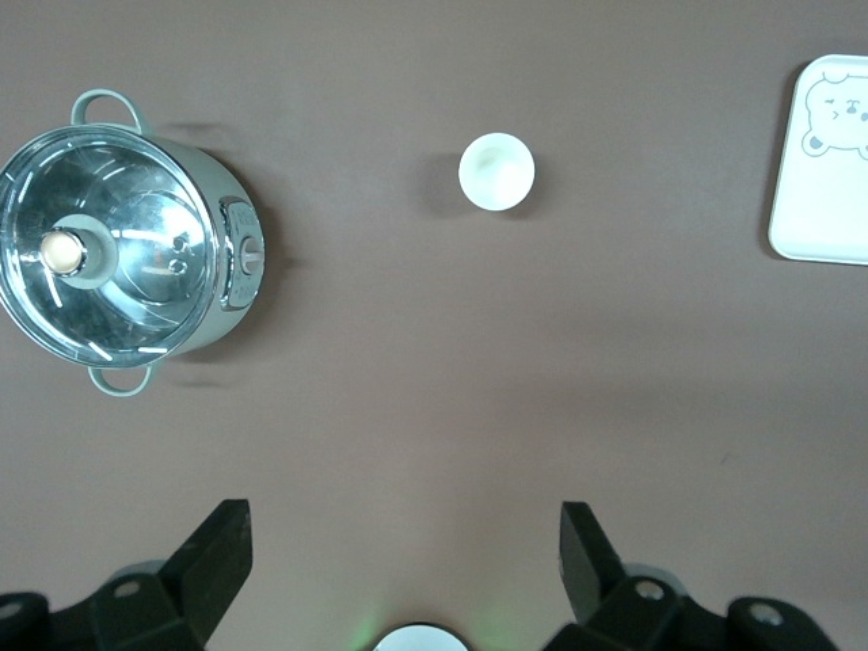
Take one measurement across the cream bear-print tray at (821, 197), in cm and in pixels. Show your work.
Real span ≈ 21.8 cm
Opposite edges: (818, 60), (818, 261)
Span in pixels = 261 − 60 = 201 px
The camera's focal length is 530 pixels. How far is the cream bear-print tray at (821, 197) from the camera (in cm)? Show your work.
Depth = focal length × real span / span in pixels = 530 × 21.8 / 201 = 57.5 cm
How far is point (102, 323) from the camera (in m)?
0.573
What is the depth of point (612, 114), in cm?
59.6
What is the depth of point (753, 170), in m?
0.597
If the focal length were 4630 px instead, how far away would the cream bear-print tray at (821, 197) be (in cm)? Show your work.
Depth = focal length × real span / span in pixels = 4630 × 21.8 / 201 = 502.2 cm
